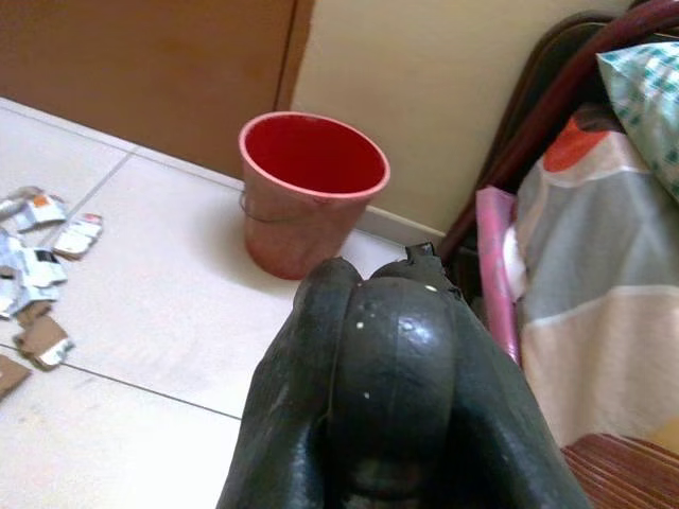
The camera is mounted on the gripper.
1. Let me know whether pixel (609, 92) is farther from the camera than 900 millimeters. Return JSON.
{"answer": false}
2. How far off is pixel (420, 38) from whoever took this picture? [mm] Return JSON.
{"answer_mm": 820}
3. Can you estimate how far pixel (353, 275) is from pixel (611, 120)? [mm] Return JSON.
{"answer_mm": 692}
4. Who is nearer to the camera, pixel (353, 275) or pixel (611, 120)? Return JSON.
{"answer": "pixel (353, 275)"}
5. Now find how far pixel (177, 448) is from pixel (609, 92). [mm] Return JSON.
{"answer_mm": 854}
